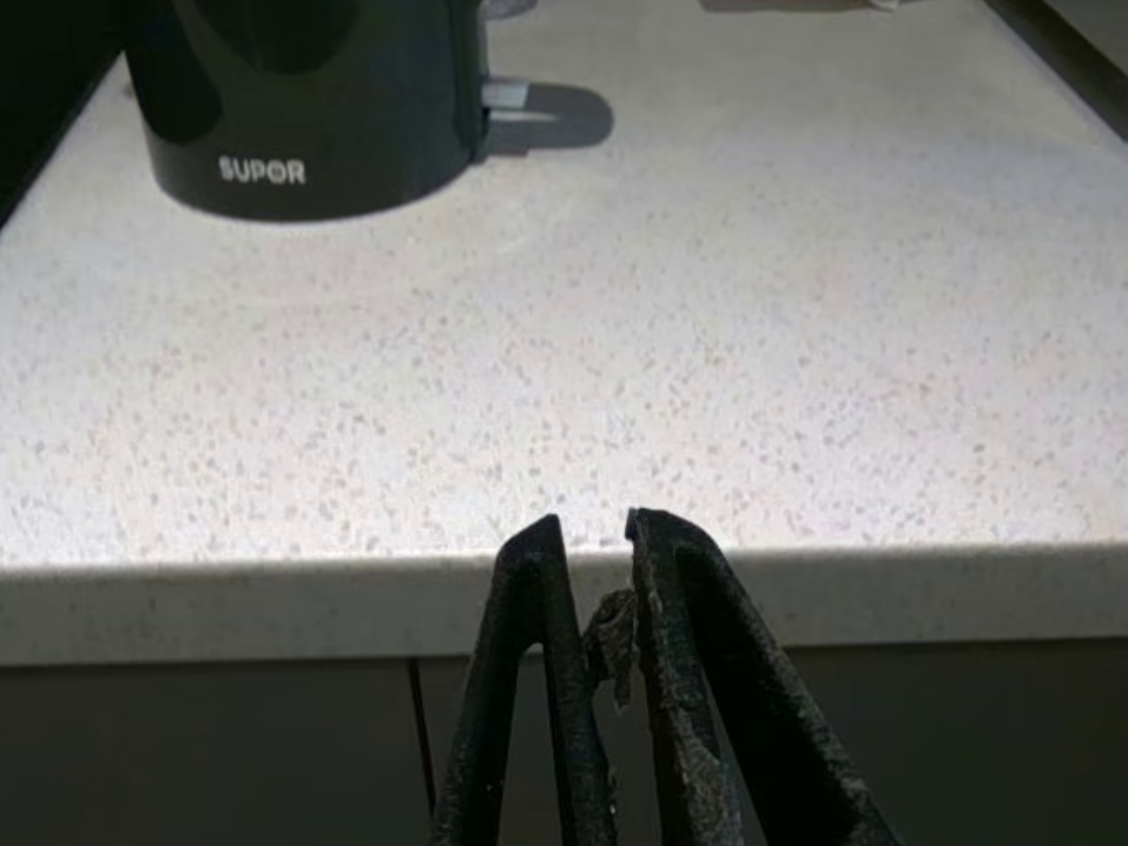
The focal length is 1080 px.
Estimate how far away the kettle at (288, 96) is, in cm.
41.6
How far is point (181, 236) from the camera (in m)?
0.408
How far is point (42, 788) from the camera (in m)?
0.393
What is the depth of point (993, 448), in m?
0.315
